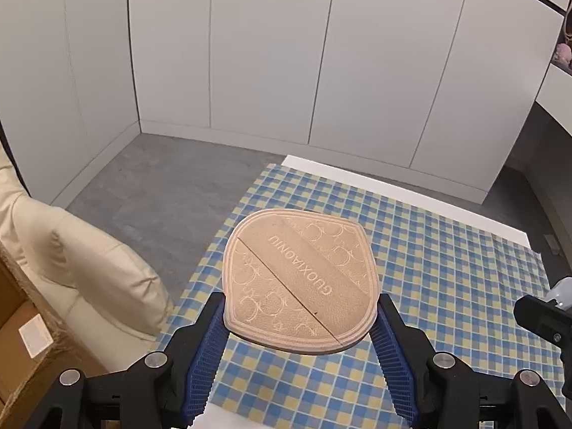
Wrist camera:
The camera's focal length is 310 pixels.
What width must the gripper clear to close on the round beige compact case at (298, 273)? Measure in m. I'd put it at 0.061m.
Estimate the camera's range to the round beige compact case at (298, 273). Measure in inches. I'd estimate 4.6in.
